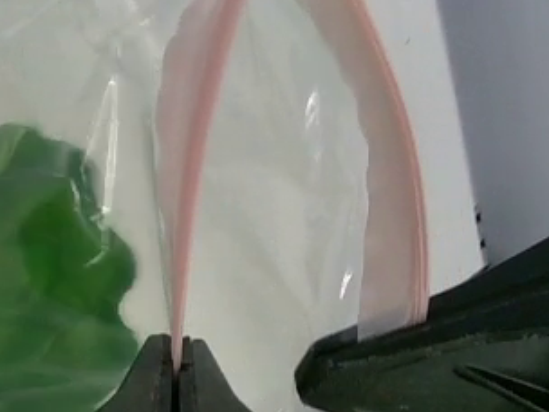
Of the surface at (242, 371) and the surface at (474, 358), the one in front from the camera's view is the surface at (474, 358).
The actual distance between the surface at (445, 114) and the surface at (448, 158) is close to four centimetres.
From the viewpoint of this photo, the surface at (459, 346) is sixteen centimetres away.
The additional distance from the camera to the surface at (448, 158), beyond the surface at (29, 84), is thirty-three centimetres.
